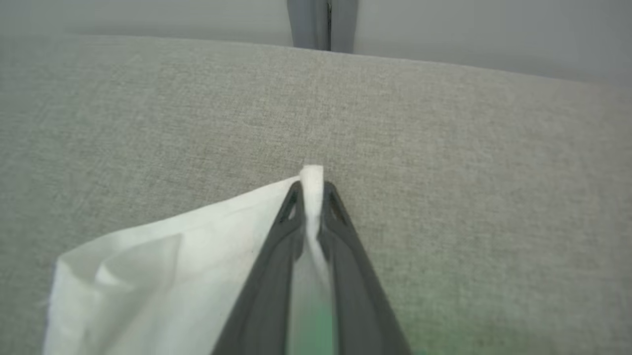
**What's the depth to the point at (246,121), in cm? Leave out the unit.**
11.7

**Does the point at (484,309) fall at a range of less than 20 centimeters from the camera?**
yes

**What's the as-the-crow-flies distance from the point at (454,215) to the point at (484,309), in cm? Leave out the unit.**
3.4

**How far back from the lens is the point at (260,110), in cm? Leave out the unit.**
12.0

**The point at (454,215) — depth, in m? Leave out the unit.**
0.096

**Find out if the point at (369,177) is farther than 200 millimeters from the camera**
no

